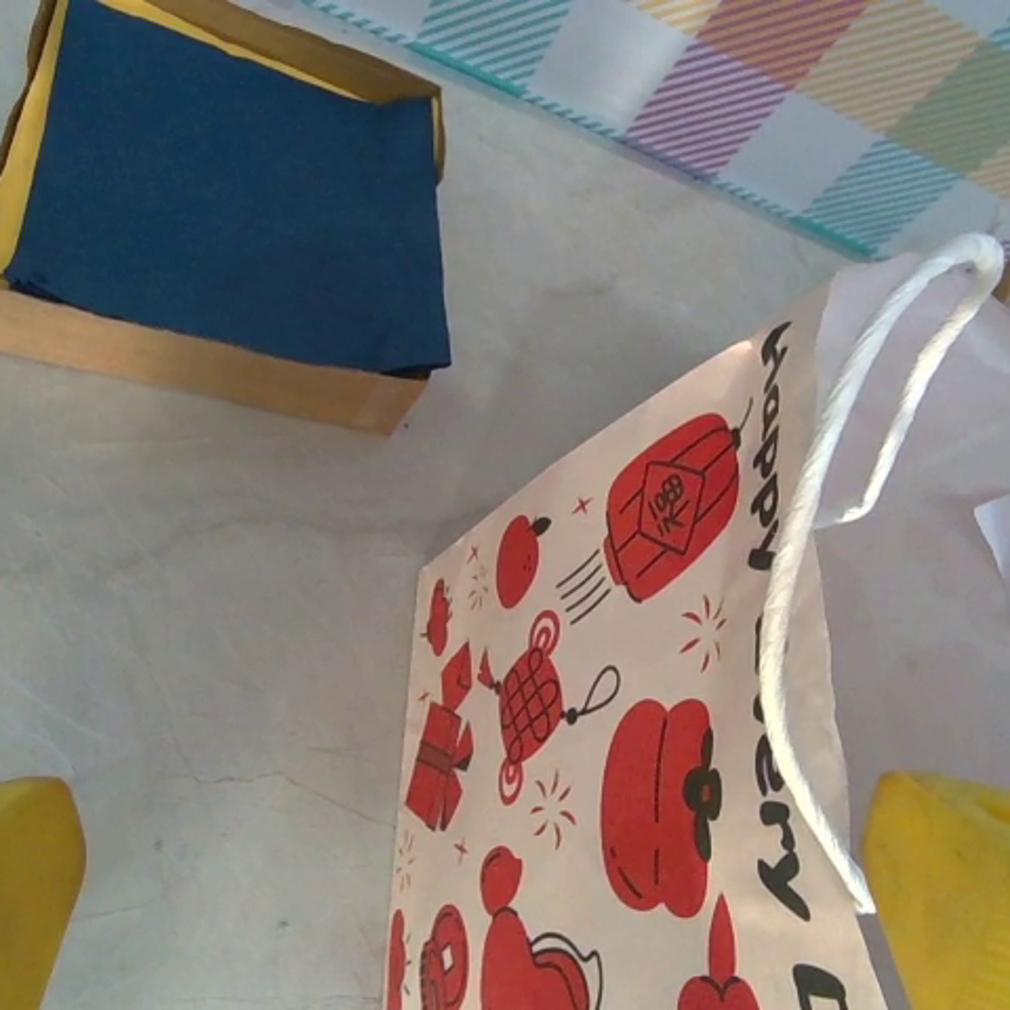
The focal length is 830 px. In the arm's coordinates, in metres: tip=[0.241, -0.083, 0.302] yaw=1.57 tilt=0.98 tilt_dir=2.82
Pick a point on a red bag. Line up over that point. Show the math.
Red bag: pixel (644, 737)
Where the gripper would land: (162, 887)
Offset right in the image ~ 0.105 m
Offset up in the image ~ 0.035 m
Image right, in the arm's axes = (cos(yaw), sin(yaw)) = (cos(1.57), sin(1.57)) = (0.001, 1.000)
Image up, in the arm's axes = (-sin(yaw), cos(yaw)) = (-1.000, 0.001)
Move = offset right * image right + offset up * image up = 0.105 * (0.001, 1.000) + 0.035 * (-1.000, 0.001) = (-0.035, 0.105) m
Target = tip + move = (0.241, -0.083) + (-0.035, 0.105) = (0.206, 0.022) m
Length of the move = sqrt((-0.035)**2 + 0.105**2) = 0.111 m
Lined up already (within 0.02 m)? 0.111 >= 0.02, so no
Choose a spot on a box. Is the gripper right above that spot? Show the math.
Box: pixel (163, 354)
Where the gripper would land: (162, 887)
Offset right in the image ~ -0.036 m
Offset up in the image ~ 0.218 m
Image right, in the arm's axes = (cos(yaw), sin(yaw)) = (cos(1.57), sin(1.57)) = (0.001, 1.000)
Image up, in the arm's axes = (-sin(yaw), cos(yaw)) = (-1.000, 0.001)
Move = offset right * image right + offset up * image up = -0.036 * (0.001, 1.000) + 0.218 * (-1.000, 0.001) = (-0.218, -0.036) m
Target = tip + move = (0.241, -0.083) + (-0.218, -0.036) = (0.023, -0.119) m
Length of the move = sqrt((-0.218)**2 + (-0.036)**2) = 0.221 m
Lined up (within 0.02 m)? 0.221 >= 0.02, so no
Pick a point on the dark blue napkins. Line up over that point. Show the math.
Dark blue napkins: pixel (226, 200)
Where the gripper would land: (162, 887)
Offset right in the image ~ -0.020 m, after correcting for the viewing angle (in raw pixels, the point is right of the landing spot)
Offset up in the image ~ 0.315 m
Image right, in the arm's axes = (cos(yaw), sin(yaw)) = (cos(1.57), sin(1.57)) = (0.001, 1.000)
Image up, in the arm's axes = (-sin(yaw), cos(yaw)) = (-1.000, 0.001)
Move = offset right * image right + offset up * image up = -0.020 * (0.001, 1.000) + 0.315 * (-1.000, 0.001) = (-0.315, -0.020) m
Target = tip + move = (0.241, -0.083) + (-0.315, -0.020) = (-0.074, -0.103) m
Length of the move = sqrt((-0.315)**2 + (-0.020)**2) = 0.316 m
Lined up already (within 0.02 m)? 0.316 >= 0.02, so no
